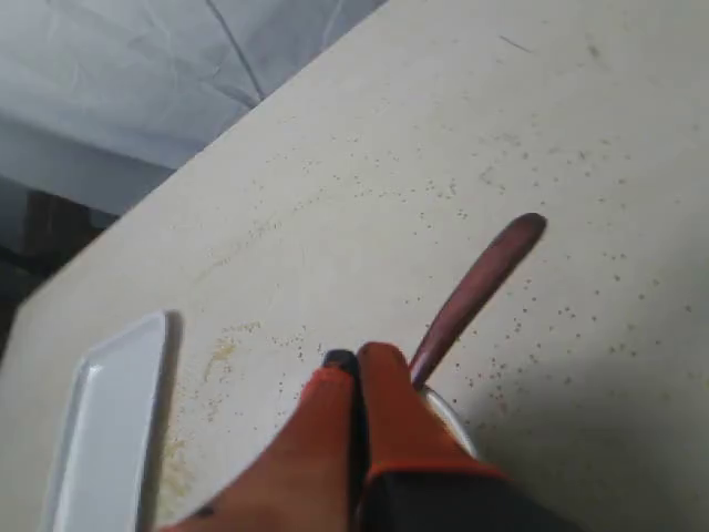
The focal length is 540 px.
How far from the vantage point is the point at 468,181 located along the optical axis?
30.6 cm

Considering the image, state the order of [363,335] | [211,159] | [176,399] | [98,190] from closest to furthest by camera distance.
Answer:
[363,335]
[176,399]
[211,159]
[98,190]

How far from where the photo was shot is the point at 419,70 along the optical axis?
1.253 ft

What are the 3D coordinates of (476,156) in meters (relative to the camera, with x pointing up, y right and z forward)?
(0.049, 0.070, 0.309)

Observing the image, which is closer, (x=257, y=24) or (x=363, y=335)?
(x=363, y=335)

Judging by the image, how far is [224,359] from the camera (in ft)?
1.36

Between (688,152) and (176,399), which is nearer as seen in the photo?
(688,152)

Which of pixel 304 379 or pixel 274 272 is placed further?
pixel 274 272

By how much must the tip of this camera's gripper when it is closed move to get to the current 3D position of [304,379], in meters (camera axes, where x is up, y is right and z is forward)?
(-0.051, -0.032, 0.219)

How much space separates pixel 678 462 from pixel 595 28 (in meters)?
0.21

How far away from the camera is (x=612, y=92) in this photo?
10.40 inches

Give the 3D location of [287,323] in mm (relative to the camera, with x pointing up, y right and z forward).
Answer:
(-55, -45, 375)

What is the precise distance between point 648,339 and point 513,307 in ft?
0.20

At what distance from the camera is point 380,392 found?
9.5 cm

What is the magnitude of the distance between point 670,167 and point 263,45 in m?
0.52

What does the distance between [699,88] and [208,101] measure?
1.981ft

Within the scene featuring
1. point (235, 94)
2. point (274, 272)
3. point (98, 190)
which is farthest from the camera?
point (98, 190)

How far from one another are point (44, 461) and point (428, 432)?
2.169 ft

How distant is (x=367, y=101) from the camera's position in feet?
1.35

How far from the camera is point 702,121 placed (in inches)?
8.93

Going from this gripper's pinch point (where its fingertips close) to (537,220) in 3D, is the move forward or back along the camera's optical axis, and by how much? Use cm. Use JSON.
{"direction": "forward", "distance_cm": 7.9}

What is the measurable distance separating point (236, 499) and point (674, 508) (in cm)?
17.4

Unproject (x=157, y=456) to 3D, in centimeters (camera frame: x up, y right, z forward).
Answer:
(-16.7, -15.2, 43.1)

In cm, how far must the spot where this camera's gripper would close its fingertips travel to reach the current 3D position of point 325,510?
5.8

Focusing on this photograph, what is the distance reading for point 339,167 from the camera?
0.40 metres

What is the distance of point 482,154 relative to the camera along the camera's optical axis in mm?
307

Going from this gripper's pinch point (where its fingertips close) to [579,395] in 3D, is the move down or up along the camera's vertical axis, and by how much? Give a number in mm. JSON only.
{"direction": "down", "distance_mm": 26}
